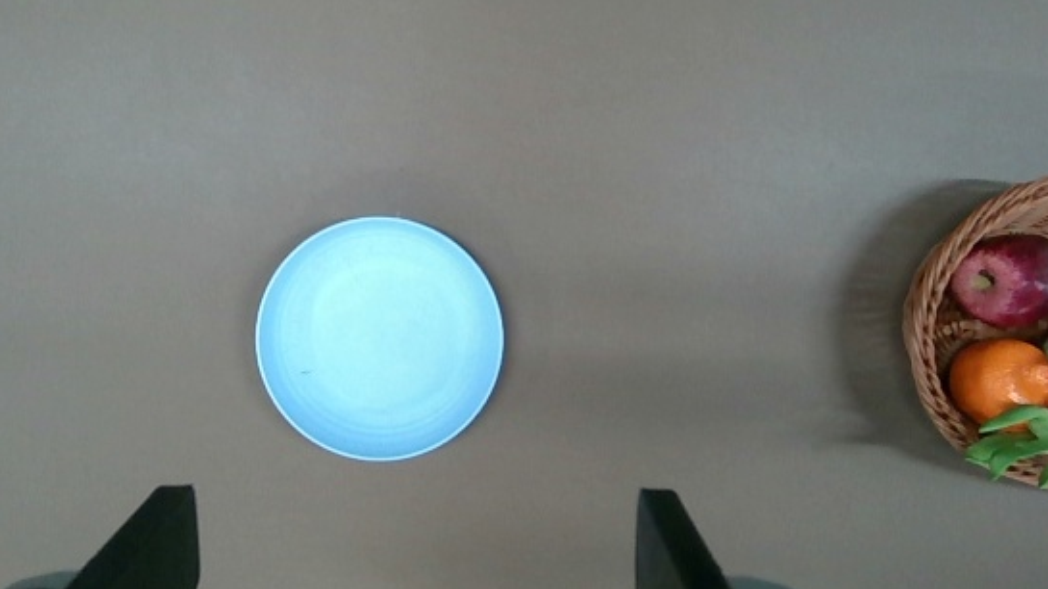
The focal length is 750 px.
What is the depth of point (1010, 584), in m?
0.652
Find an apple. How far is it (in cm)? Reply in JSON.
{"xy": [1016, 280], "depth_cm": 56.2}
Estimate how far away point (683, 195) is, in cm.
62.7
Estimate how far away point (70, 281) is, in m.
0.613
